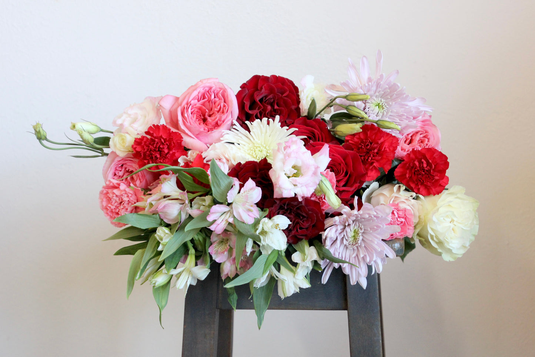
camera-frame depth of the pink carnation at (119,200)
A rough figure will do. approximately 70 cm
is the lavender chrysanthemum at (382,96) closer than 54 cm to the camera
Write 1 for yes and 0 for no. 0
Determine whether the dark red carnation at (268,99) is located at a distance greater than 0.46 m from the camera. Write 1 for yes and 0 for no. 1
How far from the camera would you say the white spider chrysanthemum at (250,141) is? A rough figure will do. approximately 69 cm
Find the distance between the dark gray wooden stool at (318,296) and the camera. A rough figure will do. approximately 70 cm
